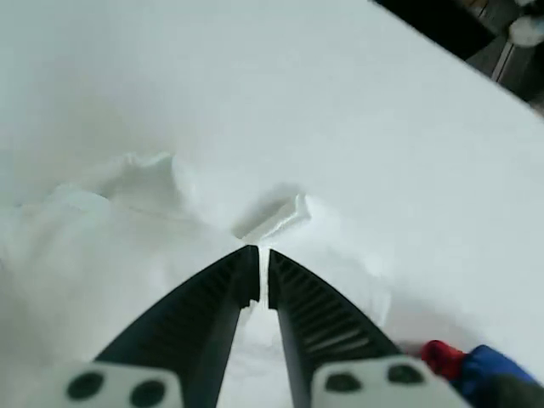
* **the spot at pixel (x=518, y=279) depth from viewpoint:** 29.4 cm
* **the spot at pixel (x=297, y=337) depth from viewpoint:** 9.3 cm
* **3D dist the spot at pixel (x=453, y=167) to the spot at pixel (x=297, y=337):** 26.2 cm
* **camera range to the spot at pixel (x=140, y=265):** 23.7 cm
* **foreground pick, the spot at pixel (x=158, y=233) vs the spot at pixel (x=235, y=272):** the spot at pixel (x=235, y=272)
